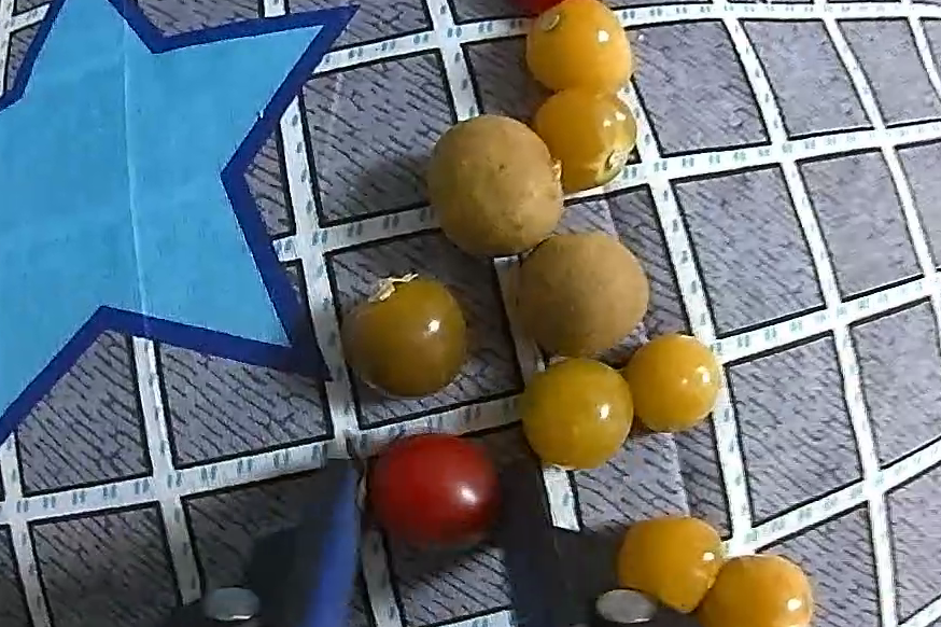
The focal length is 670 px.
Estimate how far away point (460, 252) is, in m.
0.14
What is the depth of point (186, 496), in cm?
12.4
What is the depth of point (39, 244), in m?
0.13
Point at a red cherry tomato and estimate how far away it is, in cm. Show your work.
Position in the image: (435, 489)
Endpoints: (367, 491), (500, 491)
Span in the image = 500 - 367 = 133 px
True span: about 2.3 cm
Distance = focal length * true span / span in the image = 670 * 2.3 / 133 = 11.6 cm
